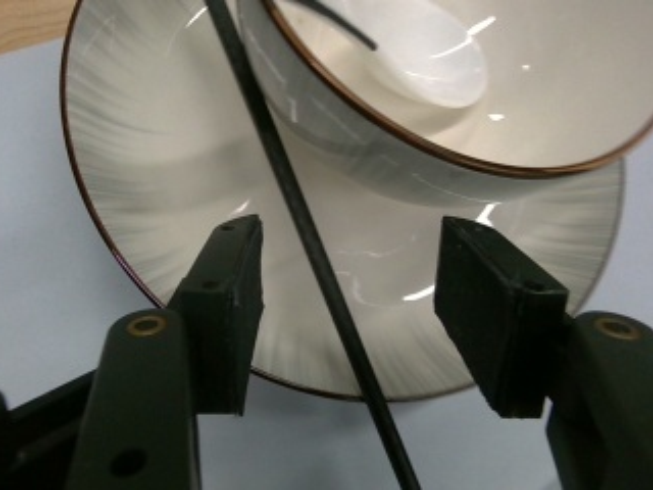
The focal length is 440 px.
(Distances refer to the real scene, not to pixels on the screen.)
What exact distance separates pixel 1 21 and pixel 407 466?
0.222 meters

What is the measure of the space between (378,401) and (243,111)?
10.2 centimetres

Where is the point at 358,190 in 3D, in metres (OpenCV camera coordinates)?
(0.011, -0.019, 0.155)

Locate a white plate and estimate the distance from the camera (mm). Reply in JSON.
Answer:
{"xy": [139, 162], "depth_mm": 132}

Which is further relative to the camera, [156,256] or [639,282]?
[639,282]

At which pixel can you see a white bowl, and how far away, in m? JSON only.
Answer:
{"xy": [527, 92], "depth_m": 0.147}

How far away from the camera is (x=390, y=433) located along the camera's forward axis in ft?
0.467

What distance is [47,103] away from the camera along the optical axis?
0.144m

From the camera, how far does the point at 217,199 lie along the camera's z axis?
0.143 metres

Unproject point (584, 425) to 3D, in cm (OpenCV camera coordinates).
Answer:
(3.9, 2.7, 6.8)

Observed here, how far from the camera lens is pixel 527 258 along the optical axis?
0.085m

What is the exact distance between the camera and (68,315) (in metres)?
0.131

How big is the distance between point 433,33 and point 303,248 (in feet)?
0.281

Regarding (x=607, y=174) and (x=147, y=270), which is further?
(x=607, y=174)

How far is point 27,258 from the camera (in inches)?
5.18

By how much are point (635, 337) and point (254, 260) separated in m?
0.068

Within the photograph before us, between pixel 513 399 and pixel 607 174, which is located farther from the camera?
pixel 607 174

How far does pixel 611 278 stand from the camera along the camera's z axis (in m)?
0.186

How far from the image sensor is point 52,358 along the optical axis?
127mm

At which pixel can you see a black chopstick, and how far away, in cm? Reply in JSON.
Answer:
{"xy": [303, 219], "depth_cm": 14.2}
